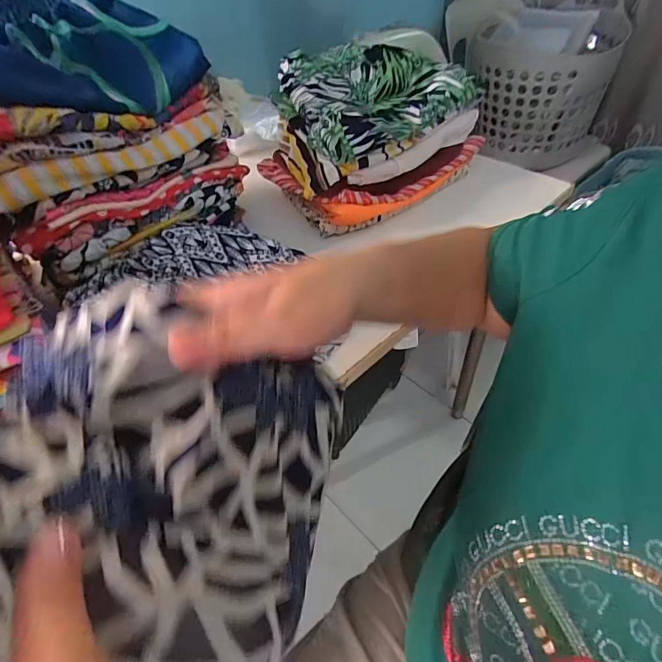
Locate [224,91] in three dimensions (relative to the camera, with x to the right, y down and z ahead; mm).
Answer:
(-213, -479, 813)

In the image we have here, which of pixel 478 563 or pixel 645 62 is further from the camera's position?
pixel 645 62

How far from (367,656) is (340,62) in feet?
2.34

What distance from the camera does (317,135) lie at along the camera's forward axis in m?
0.53

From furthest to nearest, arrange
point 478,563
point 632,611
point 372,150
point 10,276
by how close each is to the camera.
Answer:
point 372,150, point 10,276, point 478,563, point 632,611

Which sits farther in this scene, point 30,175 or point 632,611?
point 30,175

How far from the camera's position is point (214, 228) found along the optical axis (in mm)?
469

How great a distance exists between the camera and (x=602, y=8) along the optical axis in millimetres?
1064

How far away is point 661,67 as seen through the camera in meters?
1.01

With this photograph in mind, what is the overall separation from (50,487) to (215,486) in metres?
0.07

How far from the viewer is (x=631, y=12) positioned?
1.06 metres

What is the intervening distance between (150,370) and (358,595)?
359 mm

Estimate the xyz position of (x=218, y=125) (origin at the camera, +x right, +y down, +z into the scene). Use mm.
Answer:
(-135, -247, 490)

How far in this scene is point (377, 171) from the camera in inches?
21.66

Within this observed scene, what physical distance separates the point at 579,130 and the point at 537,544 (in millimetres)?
1221

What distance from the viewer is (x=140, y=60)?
43.9cm

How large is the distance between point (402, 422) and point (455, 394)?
16.5 centimetres

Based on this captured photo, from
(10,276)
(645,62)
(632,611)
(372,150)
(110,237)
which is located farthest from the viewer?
(645,62)

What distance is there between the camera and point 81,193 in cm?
41.4

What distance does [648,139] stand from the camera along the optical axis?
1.18 metres

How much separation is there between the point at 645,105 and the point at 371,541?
129.2cm

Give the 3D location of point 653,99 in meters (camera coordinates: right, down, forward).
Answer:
(0.832, -0.600, 1.071)

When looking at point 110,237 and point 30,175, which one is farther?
point 110,237
